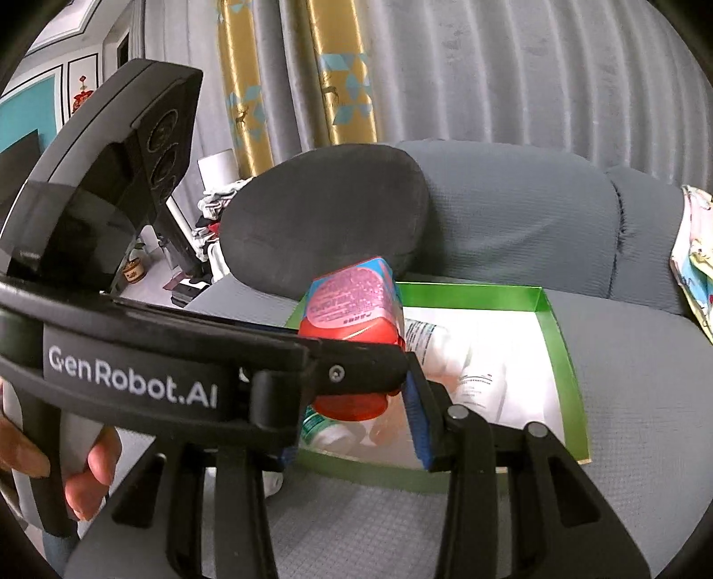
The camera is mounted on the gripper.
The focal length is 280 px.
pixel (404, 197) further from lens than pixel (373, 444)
yep
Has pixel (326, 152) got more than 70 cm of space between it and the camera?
nope
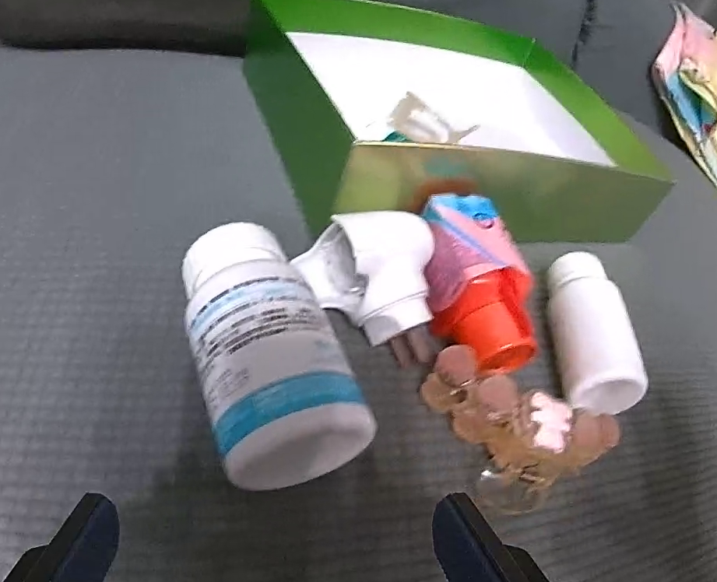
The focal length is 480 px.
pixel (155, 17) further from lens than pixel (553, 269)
yep
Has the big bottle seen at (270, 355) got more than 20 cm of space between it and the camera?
nope
